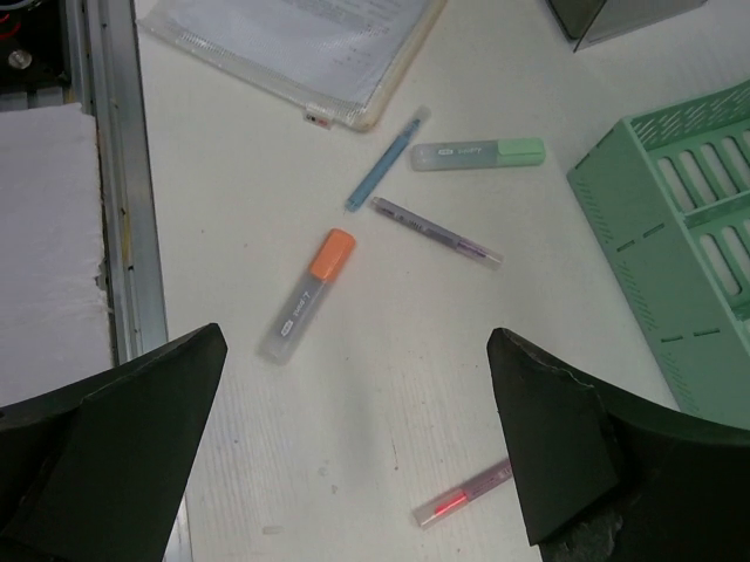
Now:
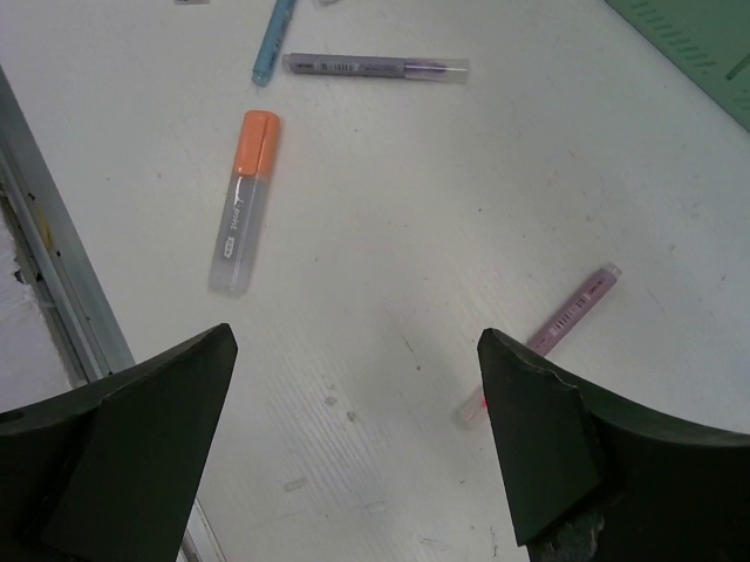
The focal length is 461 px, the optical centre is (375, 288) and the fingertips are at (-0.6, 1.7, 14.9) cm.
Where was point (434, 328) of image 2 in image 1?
[417, 442]
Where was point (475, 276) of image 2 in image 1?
[457, 413]
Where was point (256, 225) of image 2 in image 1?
[310, 316]
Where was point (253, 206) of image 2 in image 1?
[314, 302]
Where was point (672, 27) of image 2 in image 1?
[639, 292]
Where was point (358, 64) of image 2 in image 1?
[426, 227]
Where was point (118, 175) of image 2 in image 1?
[210, 230]
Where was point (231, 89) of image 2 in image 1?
[325, 204]
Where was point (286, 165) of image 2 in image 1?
[347, 278]
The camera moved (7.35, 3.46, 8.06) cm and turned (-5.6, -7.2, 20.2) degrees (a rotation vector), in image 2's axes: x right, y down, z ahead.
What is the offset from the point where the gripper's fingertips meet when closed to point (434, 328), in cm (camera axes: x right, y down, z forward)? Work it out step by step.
In image 1: (417, 442)
Lens distortion: small
Without the rotation = (417, 442) rotated by (5.6, 7.2, -20.2) degrees = (517, 364)
Shift in x = 517 − 434 = 83 px
Pixels from centre = 517 − 375 = 142 px
Depth = (focal length × move right − pixels from centre × move ahead) ÷ shift = (461 × 7.35 − 142 × 8.06) ÷ 83 = (3388.35 − 1144.52) ÷ 83 = 2243.83 ÷ 83 = 27.0 cm
Right of the camera = (x − centre x) × depth ÷ focal length = (434 − 375) × 27.0 ÷ 461 = 3.5 cm
Down from the camera = (y − centre y) × depth ÷ focal length = (328 − 288) × 27.0 ÷ 461 = 2.3 cm
From the fingertips = (right, down, depth) − fingertips = (3.5, 2.3, 27.0) − (-0.6, 1.7, 14.9) = (4.1, 0.6, 12.1) cm
Would closing now pinch that exact spot? no
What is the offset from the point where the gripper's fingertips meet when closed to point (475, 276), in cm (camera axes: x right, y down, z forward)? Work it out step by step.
In image 1: (457, 413)
Lens distortion: small
Without the rotation = (457, 413) rotated by (5.6, 7.2, -20.2) degrees = (547, 324)
Shift in x = 547 − 475 = 72 px
Pixels from centre = 547 − 375 = 172 px
Depth = (focal length × move right − pixels from centre × move ahead) ÷ shift = (461 × 7.35 − 172 × 8.06) ÷ 72 = (3388.35 − 1386.32) ÷ 72 = 2002.03 ÷ 72 = 27.8 cm
Right of the camera = (x − centre x) × depth ÷ focal length = (475 − 375) × 27.8 ÷ 461 = 6.0 cm
Down from the camera = (y − centre y) × depth ÷ focal length = (276 − 288) × 27.8 ÷ 461 = -0.7 cm
From the fingertips = (right, down, depth) − fingertips = (6.0, -0.7, 27.8) − (-0.6, 1.7, 14.9) = (6.6, -2.4, 12.9) cm
Would closing now pinch that exact spot? no
